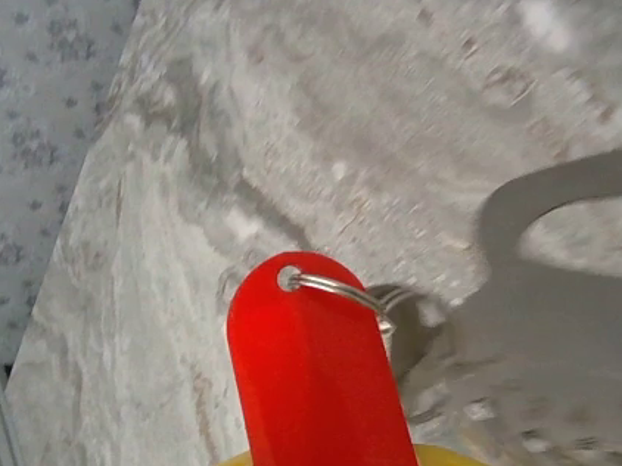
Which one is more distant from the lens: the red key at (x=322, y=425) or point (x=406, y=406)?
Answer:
point (x=406, y=406)
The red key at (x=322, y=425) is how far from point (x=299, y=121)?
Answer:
26.0 centimeters
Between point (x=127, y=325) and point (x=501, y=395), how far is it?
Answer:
30.9 centimeters
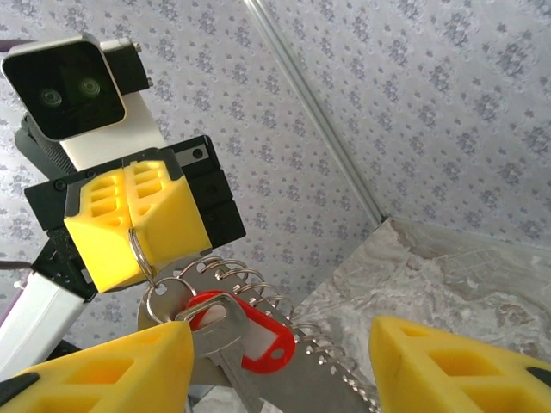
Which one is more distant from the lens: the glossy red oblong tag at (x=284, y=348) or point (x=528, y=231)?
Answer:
point (x=528, y=231)
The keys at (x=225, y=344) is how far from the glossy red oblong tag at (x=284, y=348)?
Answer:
2.1 centimeters
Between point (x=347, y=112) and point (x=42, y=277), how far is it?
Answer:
71.4 centimeters
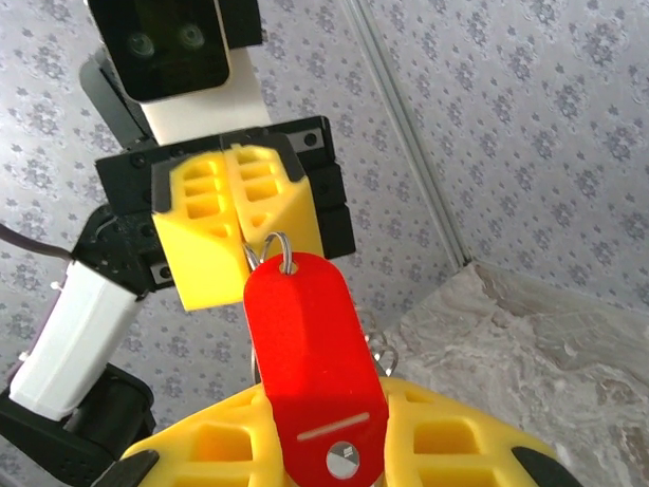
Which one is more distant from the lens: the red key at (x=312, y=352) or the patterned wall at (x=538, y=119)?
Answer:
the patterned wall
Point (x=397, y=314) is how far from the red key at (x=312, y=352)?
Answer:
95.8 centimeters
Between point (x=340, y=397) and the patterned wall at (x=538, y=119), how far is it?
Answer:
66.6 centimeters
